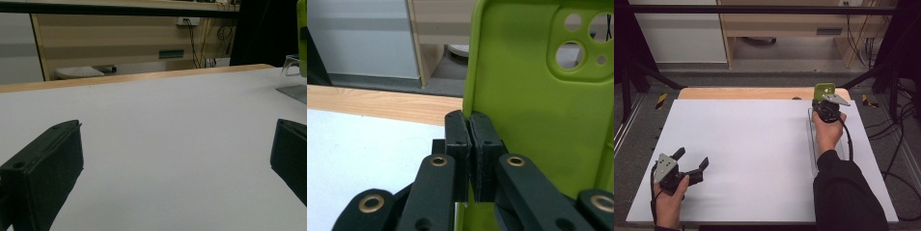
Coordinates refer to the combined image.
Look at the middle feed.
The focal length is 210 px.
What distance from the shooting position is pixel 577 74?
0.104 meters

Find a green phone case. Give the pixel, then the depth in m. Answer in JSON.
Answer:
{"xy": [542, 111], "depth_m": 0.108}

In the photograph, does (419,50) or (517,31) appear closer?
(517,31)

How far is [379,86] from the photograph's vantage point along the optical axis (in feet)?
5.153

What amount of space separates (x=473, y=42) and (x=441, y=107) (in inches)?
10.33

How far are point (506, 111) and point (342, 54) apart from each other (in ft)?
5.452

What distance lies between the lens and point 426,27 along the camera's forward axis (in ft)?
4.143

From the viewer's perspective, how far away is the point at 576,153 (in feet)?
0.377

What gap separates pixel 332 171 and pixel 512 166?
0.237 meters

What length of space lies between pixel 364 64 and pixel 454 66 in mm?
720

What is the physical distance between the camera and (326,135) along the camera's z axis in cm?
27.5

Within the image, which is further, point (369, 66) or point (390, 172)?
point (369, 66)

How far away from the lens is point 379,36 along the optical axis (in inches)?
51.81

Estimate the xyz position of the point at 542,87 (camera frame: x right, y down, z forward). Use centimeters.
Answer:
(4.0, -1.4, 10.6)

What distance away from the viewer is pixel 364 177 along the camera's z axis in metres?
0.222

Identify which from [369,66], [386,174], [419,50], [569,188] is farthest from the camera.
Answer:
[369,66]

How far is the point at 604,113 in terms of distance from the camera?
10.9 centimetres

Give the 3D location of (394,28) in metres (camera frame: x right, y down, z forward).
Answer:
(-0.410, -0.541, 1.268)
